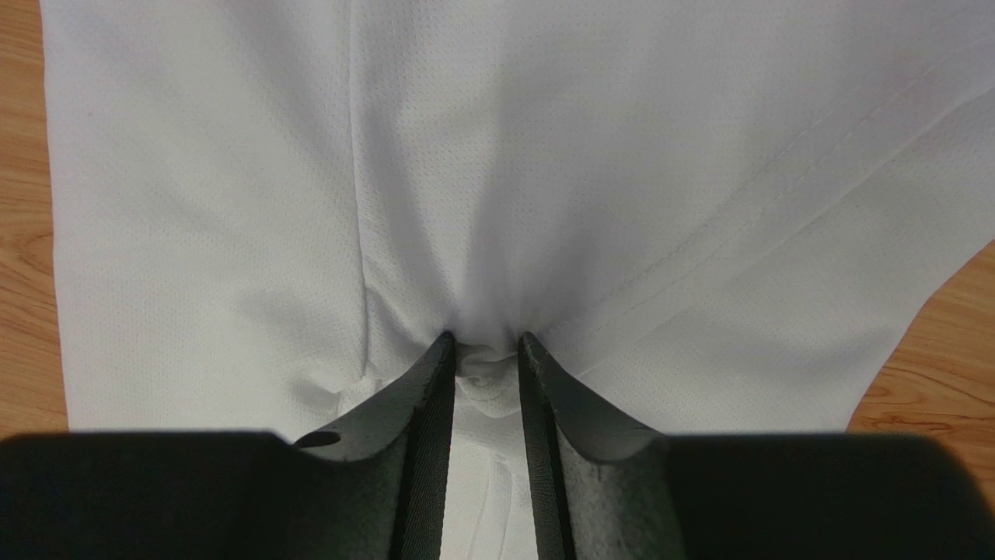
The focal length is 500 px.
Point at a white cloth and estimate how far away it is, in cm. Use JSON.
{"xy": [668, 181], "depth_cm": 12.8}
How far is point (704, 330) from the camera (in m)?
0.14
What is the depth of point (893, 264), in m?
0.13
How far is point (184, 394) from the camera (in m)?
0.17
